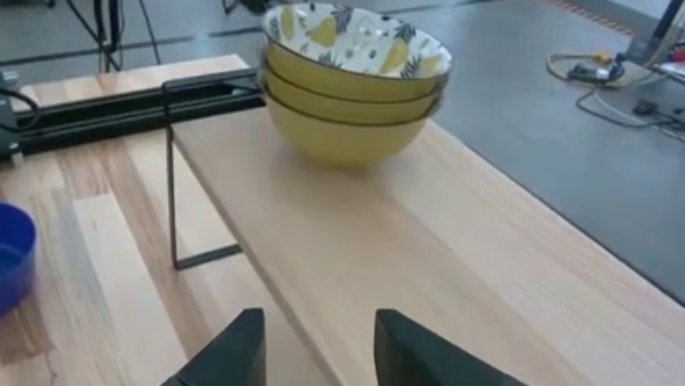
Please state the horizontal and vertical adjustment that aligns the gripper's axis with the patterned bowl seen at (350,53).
1.8 inches to the right / 1.7 inches up

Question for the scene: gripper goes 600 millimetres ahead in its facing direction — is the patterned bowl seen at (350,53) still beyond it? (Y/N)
N

